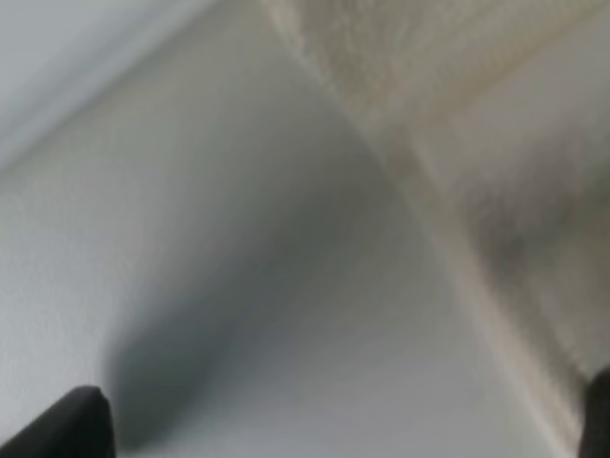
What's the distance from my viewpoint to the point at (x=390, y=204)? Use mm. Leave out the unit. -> 110
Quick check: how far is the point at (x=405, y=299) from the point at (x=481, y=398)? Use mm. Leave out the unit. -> 22
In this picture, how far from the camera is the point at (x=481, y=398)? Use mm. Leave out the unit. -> 121
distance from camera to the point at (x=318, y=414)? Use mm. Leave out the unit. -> 122
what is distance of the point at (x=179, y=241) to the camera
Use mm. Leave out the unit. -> 113
